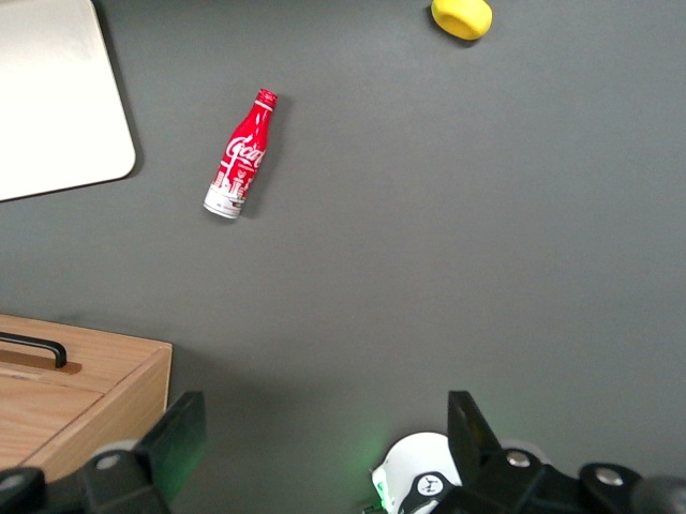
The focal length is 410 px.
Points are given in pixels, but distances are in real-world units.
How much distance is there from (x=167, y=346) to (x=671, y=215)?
83.1 centimetres

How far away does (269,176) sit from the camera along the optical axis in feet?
2.064

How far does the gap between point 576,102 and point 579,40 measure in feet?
0.282

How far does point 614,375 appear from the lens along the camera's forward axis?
697 millimetres

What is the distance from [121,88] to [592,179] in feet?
2.370

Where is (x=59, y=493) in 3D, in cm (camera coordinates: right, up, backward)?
(-6.6, -5.4, -9.4)

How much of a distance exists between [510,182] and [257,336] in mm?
470

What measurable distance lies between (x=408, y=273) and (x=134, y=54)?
1.715 feet

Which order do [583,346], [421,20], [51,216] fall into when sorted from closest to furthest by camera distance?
[421,20] → [51,216] → [583,346]

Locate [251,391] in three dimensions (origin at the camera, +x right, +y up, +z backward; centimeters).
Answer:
(-16.3, -22.7, -69.6)

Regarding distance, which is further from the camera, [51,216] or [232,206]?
[51,216]

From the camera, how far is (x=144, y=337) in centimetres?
67.7

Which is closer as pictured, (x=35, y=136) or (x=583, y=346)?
(x=35, y=136)

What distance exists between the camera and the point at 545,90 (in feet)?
1.993

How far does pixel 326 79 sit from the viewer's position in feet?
1.978

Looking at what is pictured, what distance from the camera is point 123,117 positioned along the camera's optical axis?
1.997 feet

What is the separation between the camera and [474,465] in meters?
0.107

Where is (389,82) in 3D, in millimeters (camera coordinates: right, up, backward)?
(61, 257, -604)

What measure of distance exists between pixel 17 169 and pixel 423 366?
2.322 feet

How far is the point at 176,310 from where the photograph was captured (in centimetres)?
66.8

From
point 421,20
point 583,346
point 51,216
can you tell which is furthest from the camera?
point 583,346

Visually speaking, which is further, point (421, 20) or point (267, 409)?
point (267, 409)

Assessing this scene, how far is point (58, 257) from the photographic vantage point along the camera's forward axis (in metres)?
0.650
